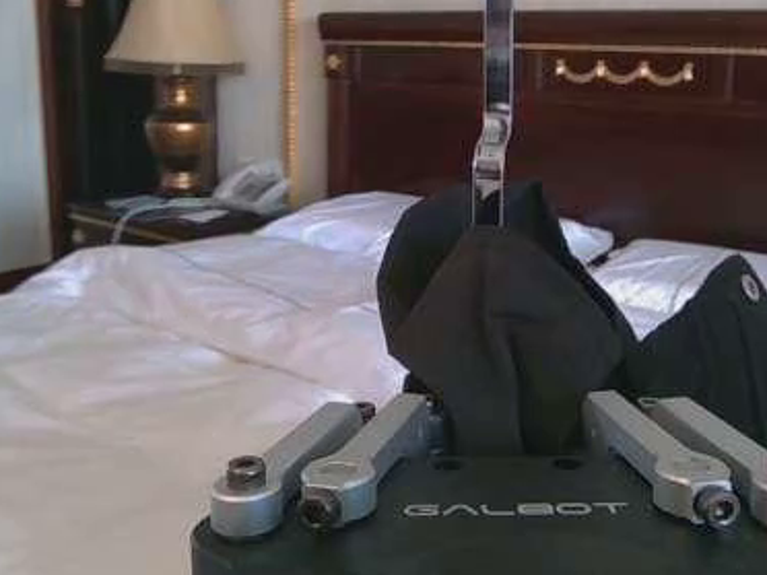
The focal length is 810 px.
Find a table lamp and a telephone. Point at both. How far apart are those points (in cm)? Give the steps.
Table lamp: at (176, 36), depth ≈ 249.1 cm
Telephone: at (258, 188), depth ≈ 252.2 cm
Offset in the image plane ≈ 53.1 cm
Depth offset = 252.2 - 249.1 = 3.1 cm
Straight-line distance = √(offset in the image plane² + depth offset²) = √(53.1² + 3.1²) = 53.2 cm
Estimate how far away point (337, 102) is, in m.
2.484
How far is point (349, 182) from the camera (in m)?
2.517
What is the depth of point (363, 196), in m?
2.280
